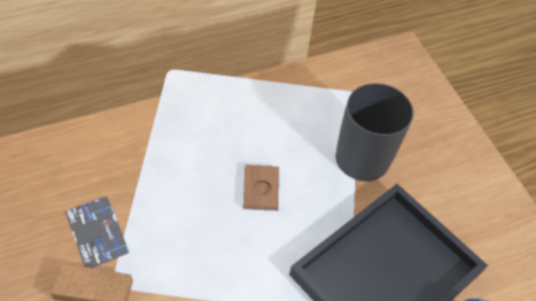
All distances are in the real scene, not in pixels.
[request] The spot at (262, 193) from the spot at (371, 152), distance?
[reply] around 144 millimetres
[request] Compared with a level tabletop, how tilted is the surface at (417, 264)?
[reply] around 0°
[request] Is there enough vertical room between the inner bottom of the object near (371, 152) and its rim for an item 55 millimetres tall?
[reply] yes
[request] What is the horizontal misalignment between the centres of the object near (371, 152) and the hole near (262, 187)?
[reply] around 146 millimetres
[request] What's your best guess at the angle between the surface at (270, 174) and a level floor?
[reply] around 0°
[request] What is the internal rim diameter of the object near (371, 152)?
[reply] around 77 millimetres
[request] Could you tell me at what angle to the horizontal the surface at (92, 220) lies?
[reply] around 0°
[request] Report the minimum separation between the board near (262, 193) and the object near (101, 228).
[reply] around 147 millimetres
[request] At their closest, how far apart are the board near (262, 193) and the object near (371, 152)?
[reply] around 77 millimetres
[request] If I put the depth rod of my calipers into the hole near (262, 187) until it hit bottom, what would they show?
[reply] around 5 millimetres
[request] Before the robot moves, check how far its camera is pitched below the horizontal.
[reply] around 54°
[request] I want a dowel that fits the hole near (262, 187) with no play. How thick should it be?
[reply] around 22 millimetres
